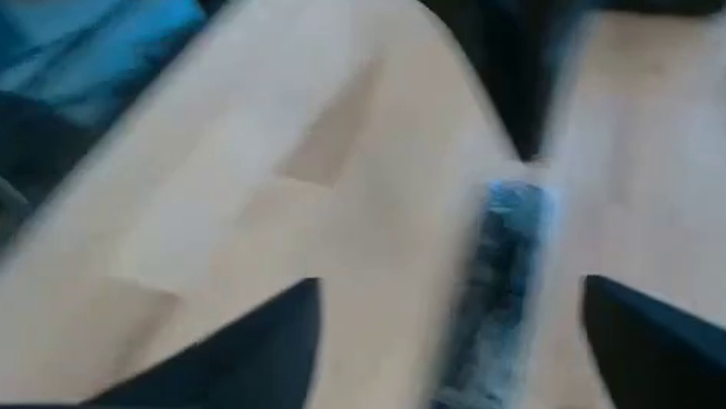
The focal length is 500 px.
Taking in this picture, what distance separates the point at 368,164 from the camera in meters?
0.245

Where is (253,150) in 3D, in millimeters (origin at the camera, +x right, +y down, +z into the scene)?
(-55, -28, 263)

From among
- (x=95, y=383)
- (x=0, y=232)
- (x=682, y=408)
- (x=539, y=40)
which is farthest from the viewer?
(x=0, y=232)

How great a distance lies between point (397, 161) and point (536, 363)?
11.7 cm

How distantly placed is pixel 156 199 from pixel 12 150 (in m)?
0.066

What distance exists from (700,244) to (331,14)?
265 mm

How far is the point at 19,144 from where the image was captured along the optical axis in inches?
9.76

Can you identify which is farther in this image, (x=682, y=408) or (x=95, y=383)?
(x=95, y=383)

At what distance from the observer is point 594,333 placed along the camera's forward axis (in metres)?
0.095

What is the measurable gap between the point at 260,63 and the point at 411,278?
184 millimetres

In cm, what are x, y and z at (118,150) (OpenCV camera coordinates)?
(-13.0, -2.9, 27.7)

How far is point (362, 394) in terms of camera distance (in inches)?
6.71

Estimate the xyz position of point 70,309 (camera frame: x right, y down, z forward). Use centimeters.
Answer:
(-11.9, 4.3, 21.3)

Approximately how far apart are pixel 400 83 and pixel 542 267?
0.463 ft

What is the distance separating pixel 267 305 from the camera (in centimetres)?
9.0

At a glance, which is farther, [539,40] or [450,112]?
[450,112]

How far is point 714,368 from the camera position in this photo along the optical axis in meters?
0.061

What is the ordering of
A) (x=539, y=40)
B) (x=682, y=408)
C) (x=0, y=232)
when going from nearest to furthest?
1. (x=682, y=408)
2. (x=539, y=40)
3. (x=0, y=232)

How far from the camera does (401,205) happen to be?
224 millimetres

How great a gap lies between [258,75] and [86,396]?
0.192 meters

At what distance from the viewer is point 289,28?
1.104 feet

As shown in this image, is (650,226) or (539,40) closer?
(539,40)

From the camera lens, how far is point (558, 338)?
17.2 cm
